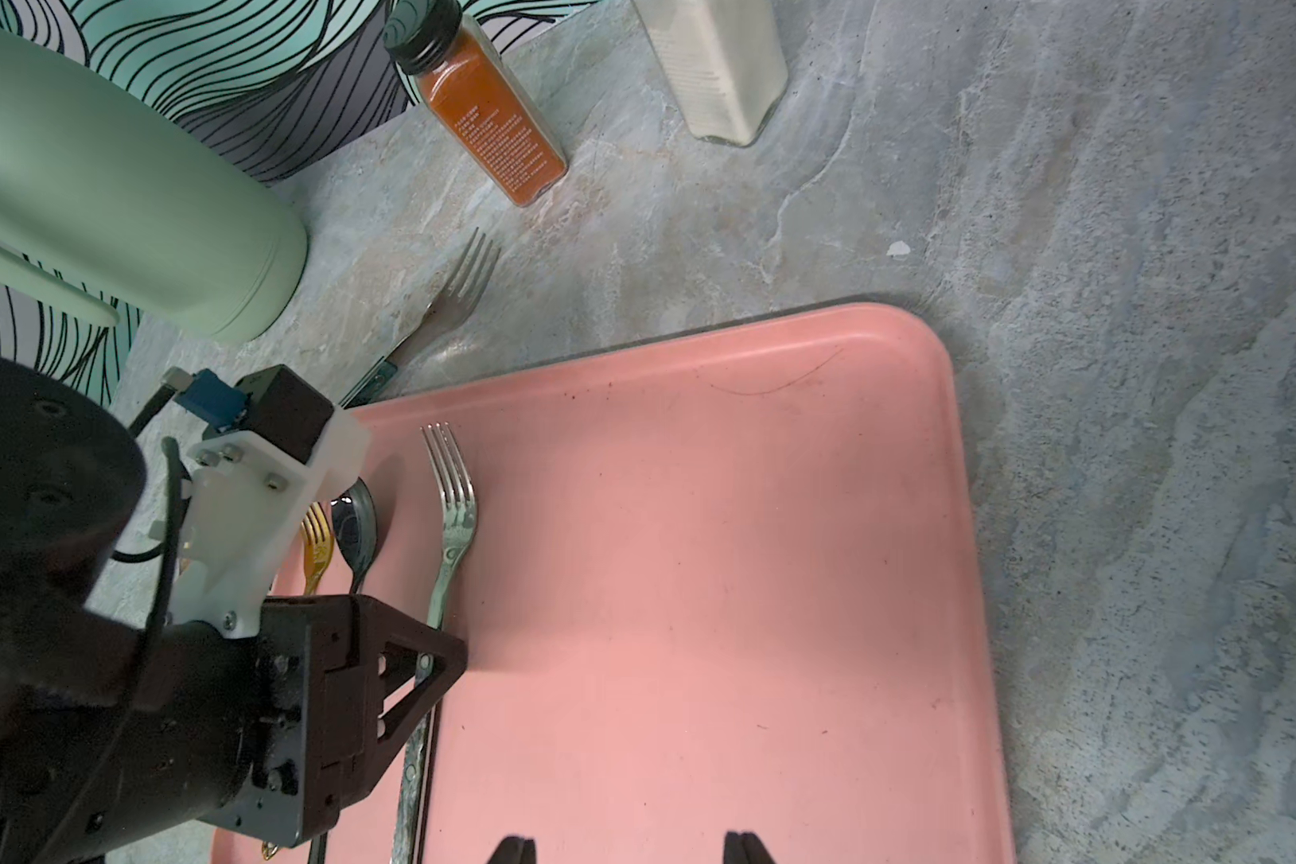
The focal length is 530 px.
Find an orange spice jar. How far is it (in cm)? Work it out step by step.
Position in the image: (497, 129)
Endpoints: (435, 117), (506, 68)
Size in the image = sqrt((506 - 435)^2 + (117 - 68)^2) = 86 px
Real size: about 4.4 cm
Depth = focal length * real size / size in the image = 530 * 4.4 / 86 = 27.1 cm
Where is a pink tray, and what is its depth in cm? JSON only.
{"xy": [750, 569], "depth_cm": 20.7}
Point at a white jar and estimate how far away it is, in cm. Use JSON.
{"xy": [718, 62], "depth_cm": 23.6}
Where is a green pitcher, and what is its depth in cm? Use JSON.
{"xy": [73, 180], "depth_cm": 35.0}
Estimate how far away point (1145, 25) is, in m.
0.198
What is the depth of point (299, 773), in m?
0.178
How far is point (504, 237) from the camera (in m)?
0.338
